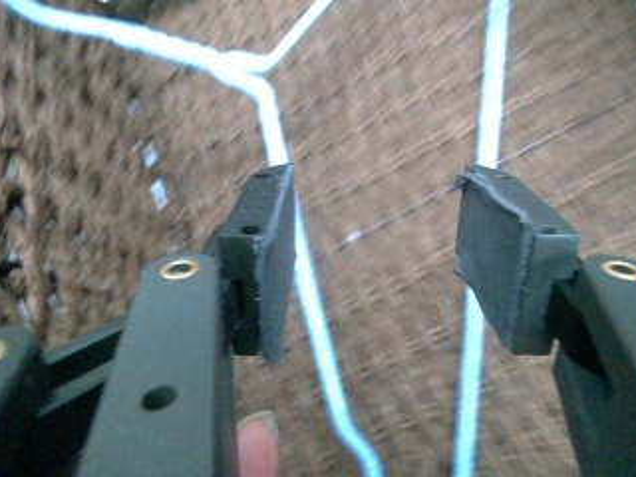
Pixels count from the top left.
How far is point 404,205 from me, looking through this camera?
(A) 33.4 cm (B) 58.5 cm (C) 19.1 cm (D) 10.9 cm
C
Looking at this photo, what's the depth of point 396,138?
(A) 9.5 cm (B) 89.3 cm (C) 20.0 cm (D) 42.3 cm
C
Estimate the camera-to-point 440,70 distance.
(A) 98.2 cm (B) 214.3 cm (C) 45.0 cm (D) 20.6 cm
D
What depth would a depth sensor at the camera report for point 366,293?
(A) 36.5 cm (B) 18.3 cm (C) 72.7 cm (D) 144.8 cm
B
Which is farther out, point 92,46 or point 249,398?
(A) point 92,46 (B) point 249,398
A
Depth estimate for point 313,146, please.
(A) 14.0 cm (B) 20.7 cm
B
